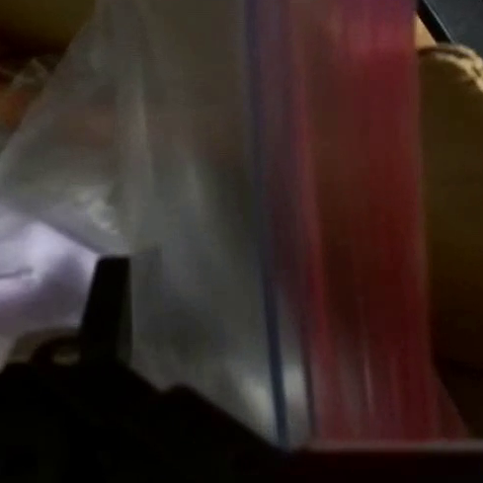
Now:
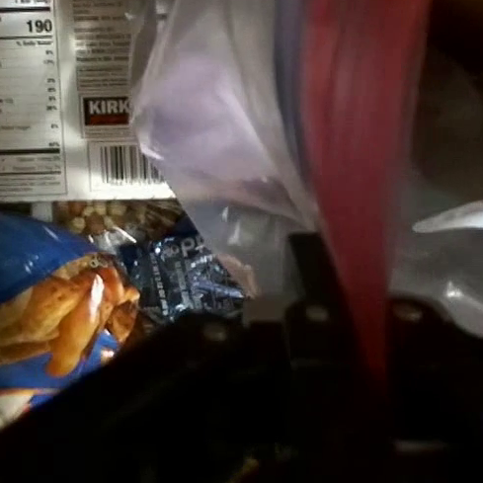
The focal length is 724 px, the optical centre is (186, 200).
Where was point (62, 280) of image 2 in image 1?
out of view
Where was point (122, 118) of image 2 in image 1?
out of view
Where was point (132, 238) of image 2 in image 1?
out of view
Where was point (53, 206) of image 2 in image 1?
out of view
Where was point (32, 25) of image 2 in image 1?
out of view
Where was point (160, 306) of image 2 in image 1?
out of view
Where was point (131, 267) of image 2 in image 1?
out of view
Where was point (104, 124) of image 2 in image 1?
out of view
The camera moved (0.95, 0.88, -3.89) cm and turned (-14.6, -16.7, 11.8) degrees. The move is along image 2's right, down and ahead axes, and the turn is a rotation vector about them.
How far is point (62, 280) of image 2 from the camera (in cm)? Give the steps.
Same point in image 1: out of view, so can't triangulate
Depth by eye ≈ 34.1 cm
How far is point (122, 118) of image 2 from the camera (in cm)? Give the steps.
Same point in image 1: out of view, so can't triangulate
Depth by eye ≈ 34.1 cm
